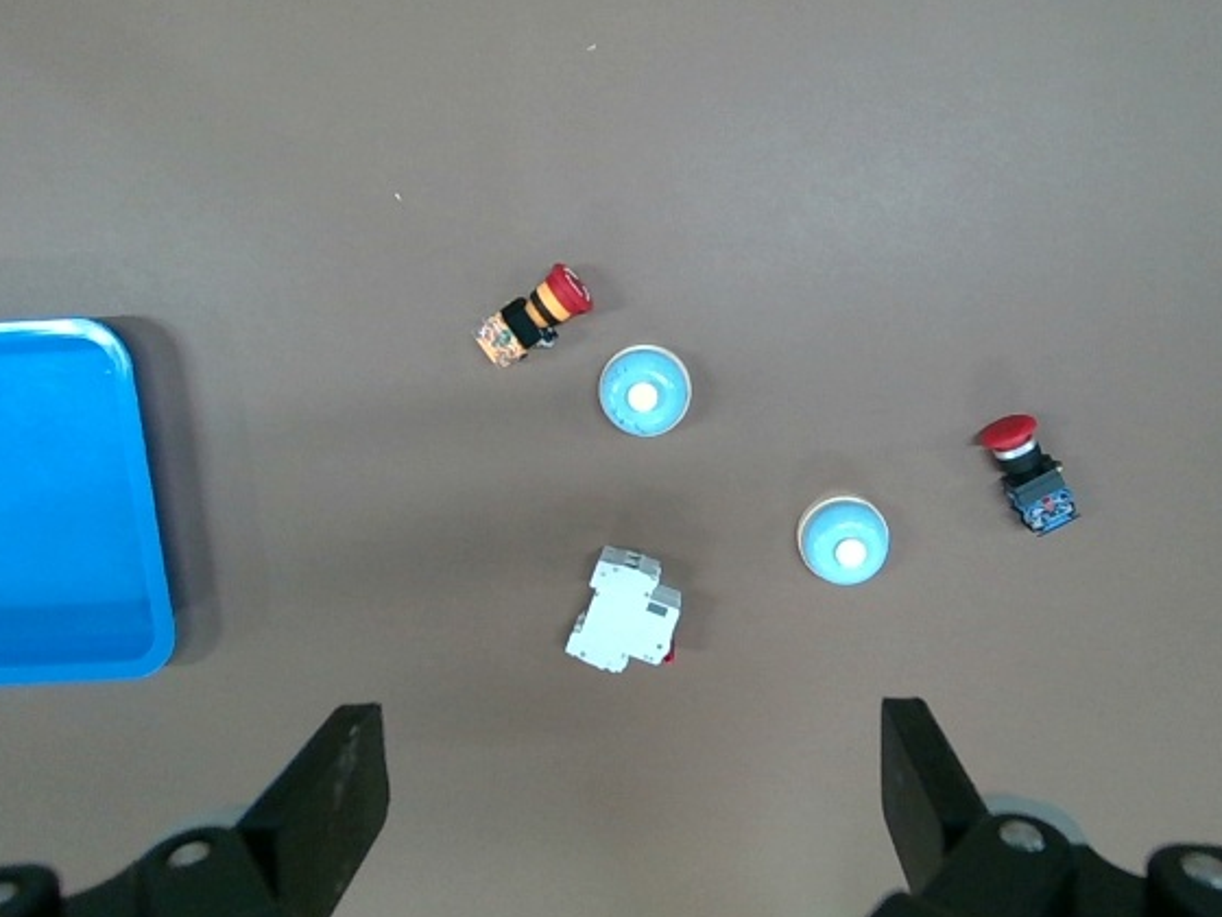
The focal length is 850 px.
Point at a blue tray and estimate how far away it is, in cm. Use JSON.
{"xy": [79, 608], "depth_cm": 63.5}
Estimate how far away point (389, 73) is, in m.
0.57
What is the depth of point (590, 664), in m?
0.63
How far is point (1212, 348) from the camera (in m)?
0.58
